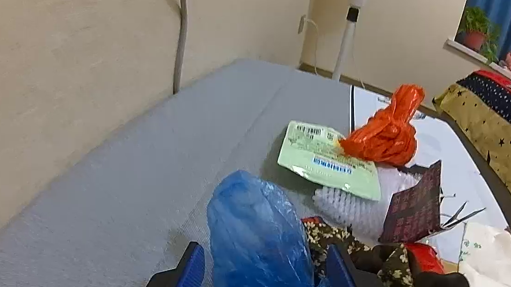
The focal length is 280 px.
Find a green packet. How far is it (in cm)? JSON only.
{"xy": [327, 159], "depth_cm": 25.5}
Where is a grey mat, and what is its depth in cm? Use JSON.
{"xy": [91, 226], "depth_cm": 17.4}
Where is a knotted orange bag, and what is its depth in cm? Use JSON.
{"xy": [386, 132], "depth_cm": 28.0}
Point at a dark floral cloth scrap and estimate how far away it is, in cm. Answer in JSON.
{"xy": [363, 252], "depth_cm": 15.6}
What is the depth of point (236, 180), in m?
0.14
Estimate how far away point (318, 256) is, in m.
0.15
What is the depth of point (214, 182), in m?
0.24
